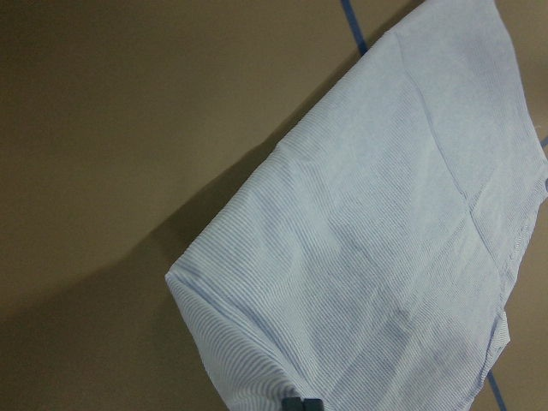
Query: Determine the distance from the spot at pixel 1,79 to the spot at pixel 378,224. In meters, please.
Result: 0.265 m
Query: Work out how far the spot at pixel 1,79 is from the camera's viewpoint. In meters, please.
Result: 0.225 m
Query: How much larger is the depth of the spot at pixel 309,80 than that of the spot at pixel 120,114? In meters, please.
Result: 0.061 m
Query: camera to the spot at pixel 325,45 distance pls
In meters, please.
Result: 0.325 m
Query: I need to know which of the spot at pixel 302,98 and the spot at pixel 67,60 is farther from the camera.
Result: the spot at pixel 302,98
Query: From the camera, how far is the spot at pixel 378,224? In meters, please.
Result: 0.311 m
